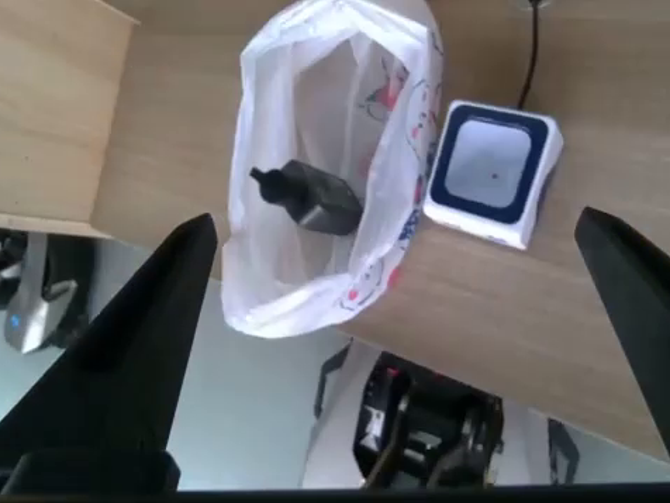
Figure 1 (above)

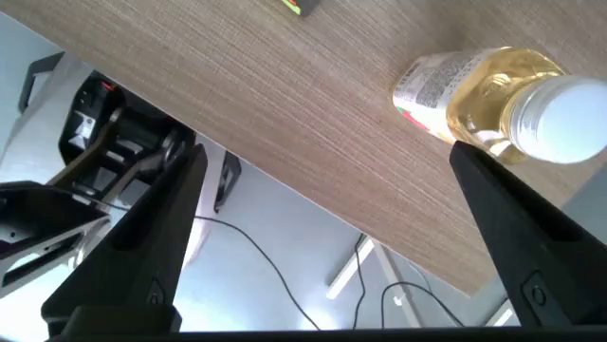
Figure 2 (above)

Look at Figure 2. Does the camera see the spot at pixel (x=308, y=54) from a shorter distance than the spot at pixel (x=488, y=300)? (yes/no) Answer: Yes
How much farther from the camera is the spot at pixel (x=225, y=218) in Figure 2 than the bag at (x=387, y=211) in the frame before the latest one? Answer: 71.2 centimeters
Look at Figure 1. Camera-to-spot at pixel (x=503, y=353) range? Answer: 42.5 centimeters
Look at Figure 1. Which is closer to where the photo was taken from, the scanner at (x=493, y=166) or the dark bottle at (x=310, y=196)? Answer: The scanner
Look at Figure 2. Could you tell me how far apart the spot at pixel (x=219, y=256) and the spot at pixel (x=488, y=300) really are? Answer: 116.7 centimeters
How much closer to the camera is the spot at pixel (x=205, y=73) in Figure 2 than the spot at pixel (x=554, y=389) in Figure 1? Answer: 11.1 centimeters
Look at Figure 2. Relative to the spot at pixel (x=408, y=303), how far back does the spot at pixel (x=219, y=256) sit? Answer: 36.0 centimeters
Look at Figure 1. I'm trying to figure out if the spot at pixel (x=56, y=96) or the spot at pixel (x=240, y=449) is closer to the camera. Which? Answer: The spot at pixel (x=56, y=96)
